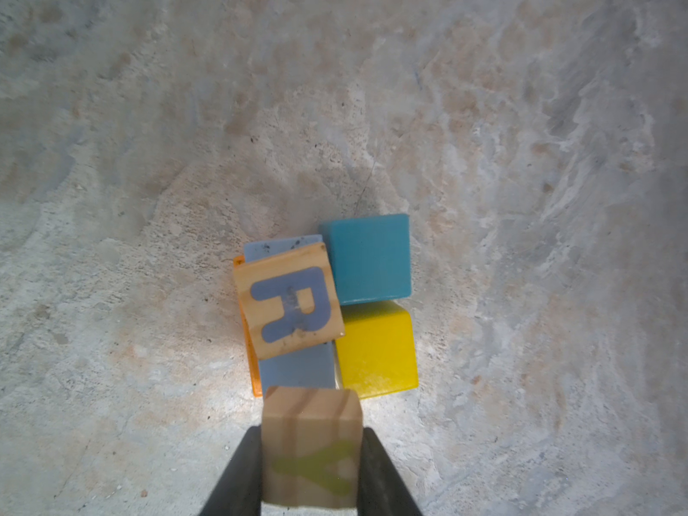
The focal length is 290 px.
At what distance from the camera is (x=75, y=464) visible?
118mm

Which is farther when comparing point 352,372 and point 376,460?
point 352,372

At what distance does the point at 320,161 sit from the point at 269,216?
0.032m

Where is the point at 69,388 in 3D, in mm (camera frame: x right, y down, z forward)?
(-127, 56, 115)

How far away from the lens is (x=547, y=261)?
0.521ft

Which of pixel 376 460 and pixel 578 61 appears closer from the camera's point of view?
pixel 376 460

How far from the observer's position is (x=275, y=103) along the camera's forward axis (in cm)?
12.4

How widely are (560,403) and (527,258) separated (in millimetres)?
78

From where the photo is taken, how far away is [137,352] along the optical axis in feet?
0.394

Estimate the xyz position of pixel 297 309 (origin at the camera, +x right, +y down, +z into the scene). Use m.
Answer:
(-0.015, 0.015, 0.089)

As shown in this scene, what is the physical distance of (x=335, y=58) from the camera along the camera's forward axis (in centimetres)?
12.8

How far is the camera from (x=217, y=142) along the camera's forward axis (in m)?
0.120

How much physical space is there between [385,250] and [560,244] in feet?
0.339

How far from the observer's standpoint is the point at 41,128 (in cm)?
10.5

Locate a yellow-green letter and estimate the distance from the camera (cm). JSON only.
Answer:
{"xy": [302, 467], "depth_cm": 8.0}

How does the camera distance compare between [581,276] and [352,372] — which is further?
[581,276]

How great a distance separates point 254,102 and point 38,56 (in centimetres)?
8.5

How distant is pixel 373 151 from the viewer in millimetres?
135
